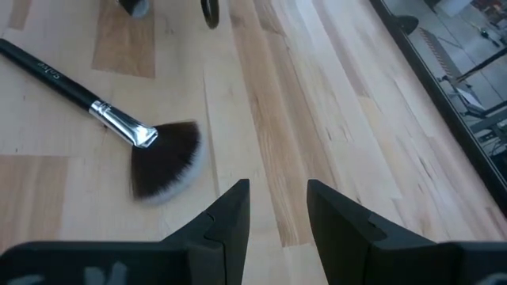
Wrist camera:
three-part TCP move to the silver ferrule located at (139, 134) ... Left by 0.088 meters, up by 0.000 meters, forward by 0.069 meters.
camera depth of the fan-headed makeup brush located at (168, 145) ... 0.187 meters.
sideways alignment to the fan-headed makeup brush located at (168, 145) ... Left by 0.073 meters.
